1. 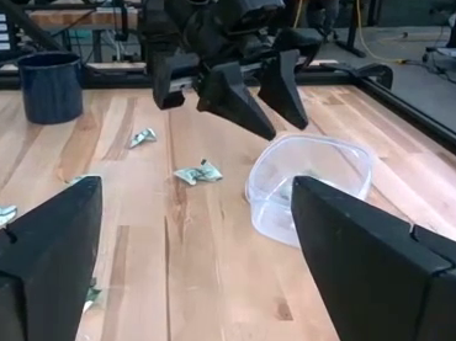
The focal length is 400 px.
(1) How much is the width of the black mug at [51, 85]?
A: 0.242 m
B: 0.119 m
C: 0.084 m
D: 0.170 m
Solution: C: 0.084 m
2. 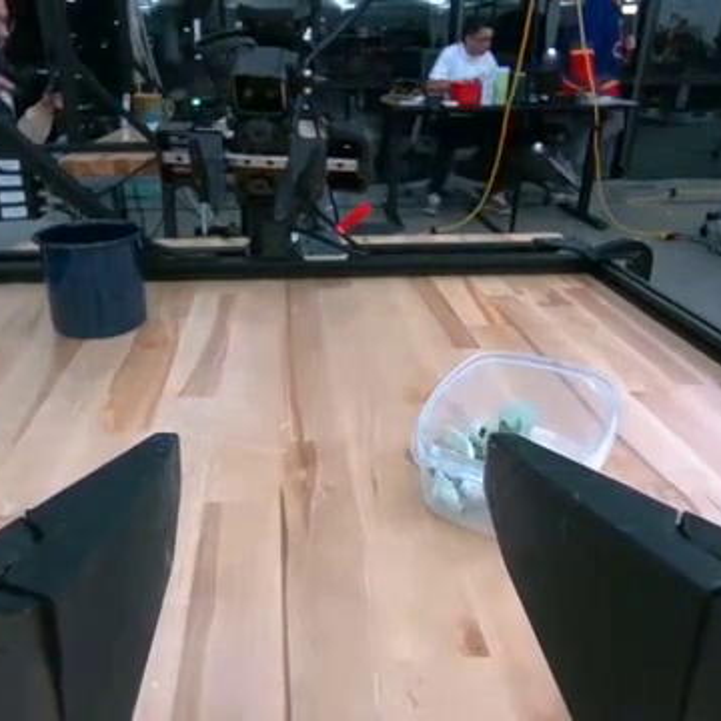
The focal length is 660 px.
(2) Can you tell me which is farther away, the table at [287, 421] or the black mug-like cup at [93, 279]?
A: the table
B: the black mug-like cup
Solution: B: the black mug-like cup
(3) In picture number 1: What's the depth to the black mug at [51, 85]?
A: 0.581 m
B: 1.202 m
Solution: A: 0.581 m
